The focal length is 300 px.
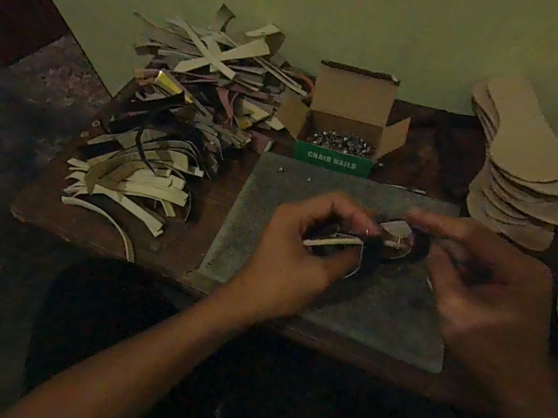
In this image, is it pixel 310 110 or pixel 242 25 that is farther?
pixel 242 25

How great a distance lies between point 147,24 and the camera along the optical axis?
0.553 metres

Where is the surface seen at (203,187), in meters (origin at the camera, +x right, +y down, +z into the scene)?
(-0.114, -0.033, 0.455)

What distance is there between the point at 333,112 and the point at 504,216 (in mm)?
276

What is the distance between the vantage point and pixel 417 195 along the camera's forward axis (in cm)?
43.6

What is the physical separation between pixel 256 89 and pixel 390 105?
8.51 inches

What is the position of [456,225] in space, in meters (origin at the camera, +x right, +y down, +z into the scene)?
(0.129, 0.012, 0.219)

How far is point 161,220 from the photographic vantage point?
42.5cm

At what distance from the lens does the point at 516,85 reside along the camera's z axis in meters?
0.447

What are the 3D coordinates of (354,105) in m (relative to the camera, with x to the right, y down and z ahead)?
(0.117, -0.162, 0.469)

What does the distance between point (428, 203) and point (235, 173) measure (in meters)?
0.287

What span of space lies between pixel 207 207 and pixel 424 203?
1.026 feet

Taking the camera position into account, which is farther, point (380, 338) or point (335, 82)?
point (335, 82)

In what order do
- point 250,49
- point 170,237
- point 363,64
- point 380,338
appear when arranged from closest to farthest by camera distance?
point 380,338 < point 170,237 < point 250,49 < point 363,64

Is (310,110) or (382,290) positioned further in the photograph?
(310,110)

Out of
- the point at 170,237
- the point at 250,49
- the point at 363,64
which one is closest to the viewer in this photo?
the point at 170,237

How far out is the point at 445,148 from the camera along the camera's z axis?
0.483 meters

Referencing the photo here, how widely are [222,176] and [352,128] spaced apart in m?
0.222

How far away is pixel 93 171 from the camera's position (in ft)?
1.301

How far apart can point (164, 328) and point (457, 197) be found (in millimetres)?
407

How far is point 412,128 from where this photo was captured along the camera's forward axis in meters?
0.512

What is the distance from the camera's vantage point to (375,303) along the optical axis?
0.357 m

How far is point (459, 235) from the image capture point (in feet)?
0.714
